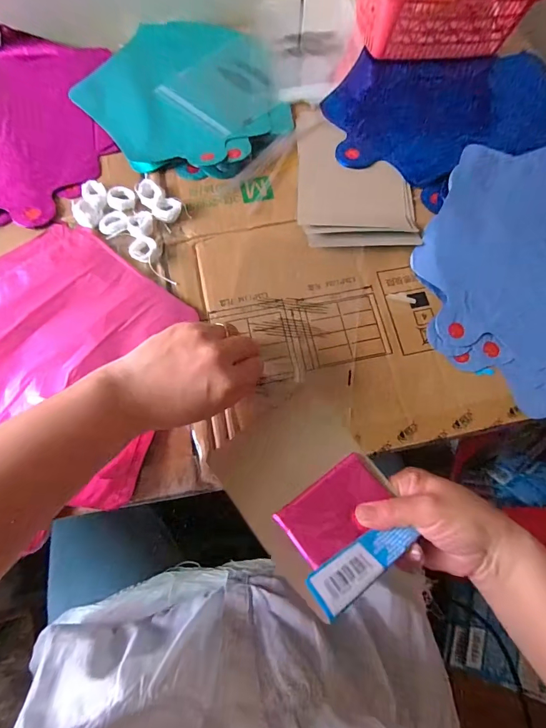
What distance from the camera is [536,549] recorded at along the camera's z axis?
269mm

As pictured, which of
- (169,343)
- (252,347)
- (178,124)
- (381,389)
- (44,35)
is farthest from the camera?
(44,35)

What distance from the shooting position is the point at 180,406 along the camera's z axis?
25.4cm

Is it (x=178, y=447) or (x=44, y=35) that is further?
(x=44, y=35)

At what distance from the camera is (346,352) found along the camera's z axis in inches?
13.75

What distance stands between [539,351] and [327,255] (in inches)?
8.62

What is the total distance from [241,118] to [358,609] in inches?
22.44

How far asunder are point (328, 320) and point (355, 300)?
0.04m

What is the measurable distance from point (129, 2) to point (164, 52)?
0.419ft

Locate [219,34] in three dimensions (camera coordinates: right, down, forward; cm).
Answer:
(-7.0, -43.5, 49.4)

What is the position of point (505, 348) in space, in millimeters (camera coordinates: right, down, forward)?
(218, -14, 351)

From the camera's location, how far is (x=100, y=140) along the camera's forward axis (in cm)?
43.4

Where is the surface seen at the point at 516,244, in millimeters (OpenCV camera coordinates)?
(248, -122, 381)

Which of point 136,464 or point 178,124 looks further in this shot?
point 178,124

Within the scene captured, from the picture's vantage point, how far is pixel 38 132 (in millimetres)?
435

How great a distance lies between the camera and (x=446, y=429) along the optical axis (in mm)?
333

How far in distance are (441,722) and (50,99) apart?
0.78m

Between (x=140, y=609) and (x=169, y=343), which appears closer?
(x=169, y=343)

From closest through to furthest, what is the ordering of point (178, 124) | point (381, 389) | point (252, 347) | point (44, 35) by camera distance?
point (252, 347), point (381, 389), point (178, 124), point (44, 35)

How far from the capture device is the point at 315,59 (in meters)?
0.47

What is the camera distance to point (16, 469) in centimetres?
22.1

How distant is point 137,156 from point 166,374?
0.997 feet

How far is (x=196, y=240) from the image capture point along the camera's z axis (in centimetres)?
38.7
